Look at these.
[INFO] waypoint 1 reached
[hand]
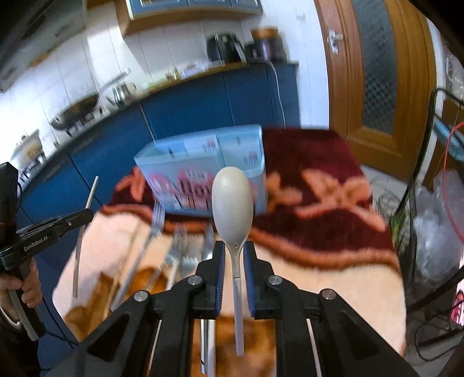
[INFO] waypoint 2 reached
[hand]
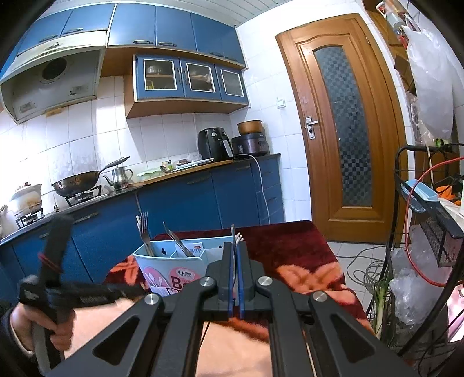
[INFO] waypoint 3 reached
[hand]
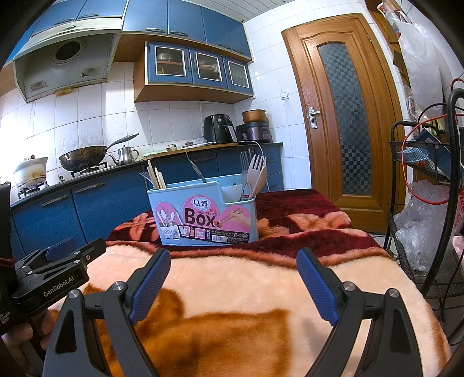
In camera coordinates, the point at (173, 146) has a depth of 1.303m.
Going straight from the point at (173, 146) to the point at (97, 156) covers 0.651m.
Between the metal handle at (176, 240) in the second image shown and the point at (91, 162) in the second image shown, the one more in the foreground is the metal handle at (176, 240) in the second image shown.
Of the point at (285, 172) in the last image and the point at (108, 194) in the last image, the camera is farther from the point at (285, 172) in the last image.
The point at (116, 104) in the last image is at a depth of 0.990m.
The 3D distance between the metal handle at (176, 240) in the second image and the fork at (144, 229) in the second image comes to 0.118m.
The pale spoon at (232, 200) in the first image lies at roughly 0.124m from the camera.
